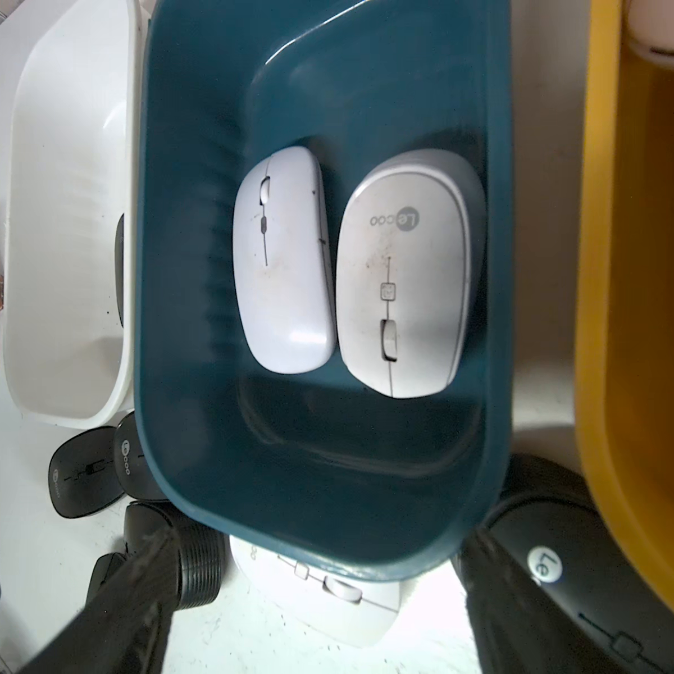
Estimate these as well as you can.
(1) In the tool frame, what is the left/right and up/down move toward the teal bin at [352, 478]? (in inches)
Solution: Shift 0.5in right and 1.8in down.
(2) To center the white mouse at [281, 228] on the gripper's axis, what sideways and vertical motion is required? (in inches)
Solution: Go 0.8in left and 1.9in up.
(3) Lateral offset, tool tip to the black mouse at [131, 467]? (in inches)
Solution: Looks like 4.9in left.
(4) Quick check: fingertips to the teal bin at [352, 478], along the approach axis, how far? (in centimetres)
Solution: Something like 6.4cm.
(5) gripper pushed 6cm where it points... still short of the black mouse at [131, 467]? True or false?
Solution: True.
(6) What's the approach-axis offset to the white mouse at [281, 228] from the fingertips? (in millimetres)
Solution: It's 125mm.
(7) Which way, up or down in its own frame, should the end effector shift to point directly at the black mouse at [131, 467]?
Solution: Go down.
